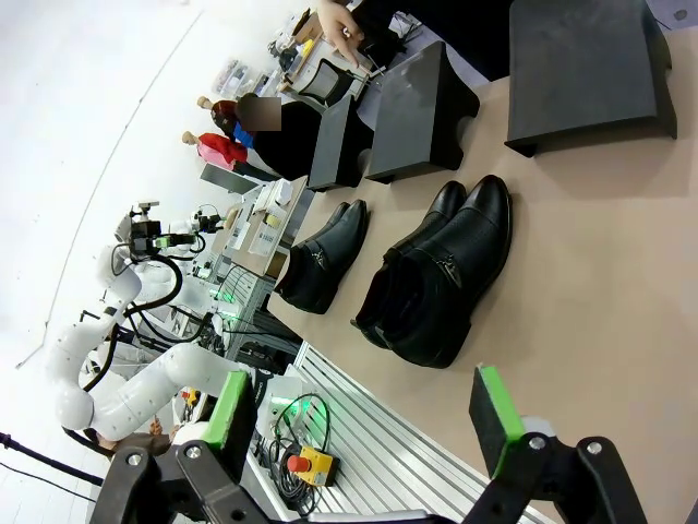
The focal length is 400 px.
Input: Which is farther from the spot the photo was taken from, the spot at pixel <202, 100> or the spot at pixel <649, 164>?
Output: the spot at pixel <202, 100>
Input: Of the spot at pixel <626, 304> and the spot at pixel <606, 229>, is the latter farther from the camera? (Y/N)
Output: Y
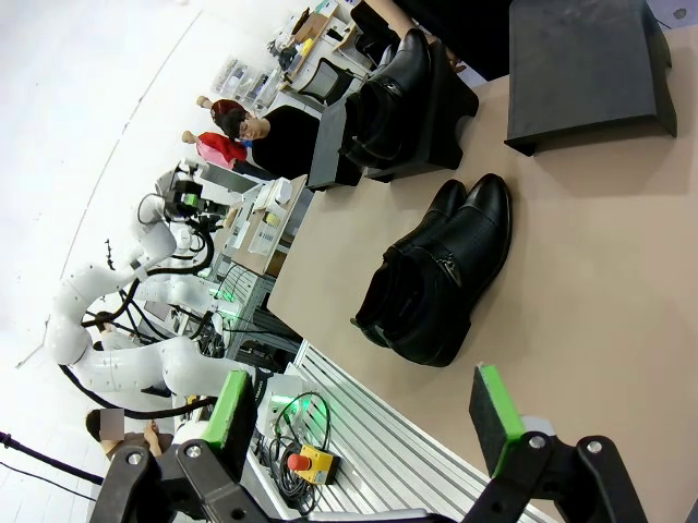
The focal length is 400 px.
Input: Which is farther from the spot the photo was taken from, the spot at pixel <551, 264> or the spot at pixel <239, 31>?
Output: the spot at pixel <239, 31>
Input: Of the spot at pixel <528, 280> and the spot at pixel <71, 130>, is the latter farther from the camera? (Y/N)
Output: Y
